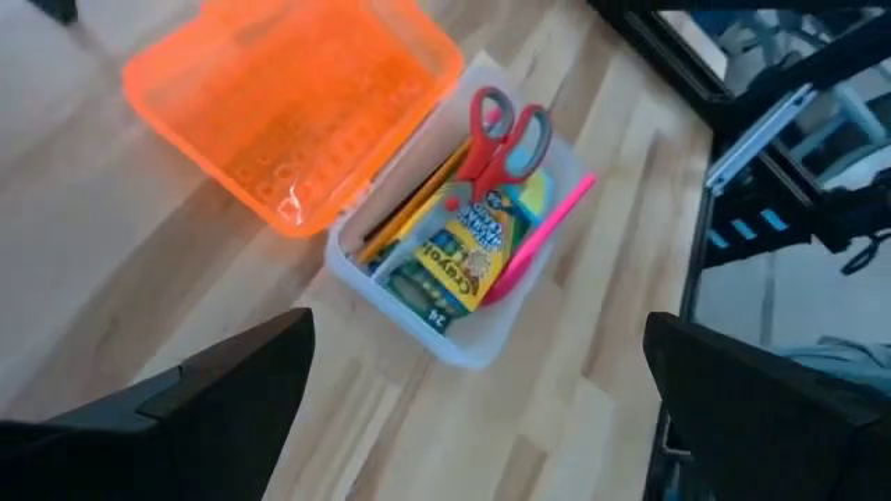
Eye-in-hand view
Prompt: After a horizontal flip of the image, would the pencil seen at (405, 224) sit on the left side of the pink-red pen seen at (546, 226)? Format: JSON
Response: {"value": "no"}

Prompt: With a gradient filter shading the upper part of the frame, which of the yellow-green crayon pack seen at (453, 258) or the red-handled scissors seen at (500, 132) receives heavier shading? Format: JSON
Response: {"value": "the red-handled scissors"}

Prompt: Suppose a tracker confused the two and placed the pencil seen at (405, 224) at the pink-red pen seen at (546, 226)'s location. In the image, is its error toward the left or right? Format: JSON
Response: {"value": "right"}

